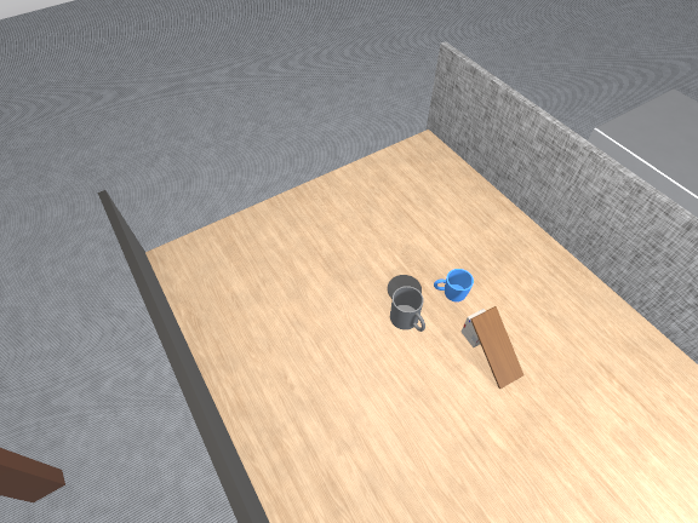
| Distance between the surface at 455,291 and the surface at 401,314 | 16.8 cm |
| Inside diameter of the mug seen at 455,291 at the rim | 6.3 cm |
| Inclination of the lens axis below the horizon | 54° |
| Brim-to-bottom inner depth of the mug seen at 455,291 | 6.3 cm |
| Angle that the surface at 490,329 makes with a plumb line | 55° |
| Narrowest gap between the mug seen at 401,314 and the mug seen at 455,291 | 7.4 cm |
